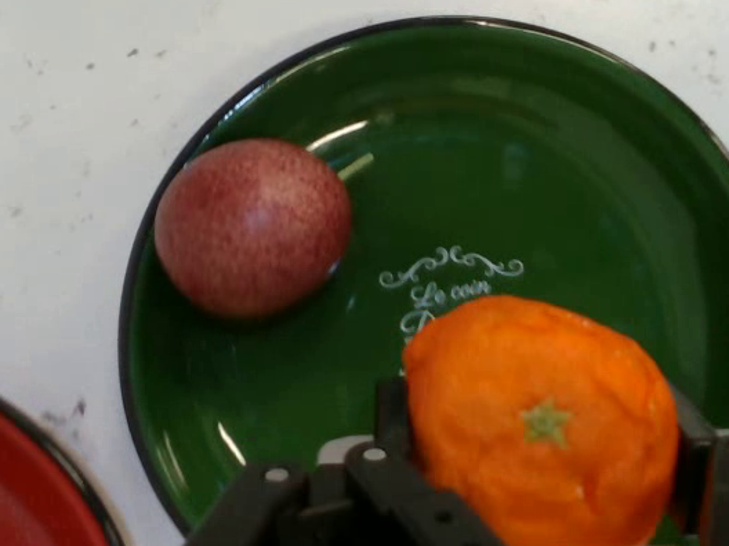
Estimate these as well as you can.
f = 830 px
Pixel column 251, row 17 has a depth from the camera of three hundred forty-eight millimetres.
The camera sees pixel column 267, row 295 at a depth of two hundred seventy-five millimetres.
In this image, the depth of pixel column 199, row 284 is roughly two hundred seventy-two millimetres.
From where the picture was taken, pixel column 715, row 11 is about three hundred thirty-eight millimetres away.
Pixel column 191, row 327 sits three hundred eight millimetres from the camera.
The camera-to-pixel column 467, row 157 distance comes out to three hundred twenty-seven millimetres.
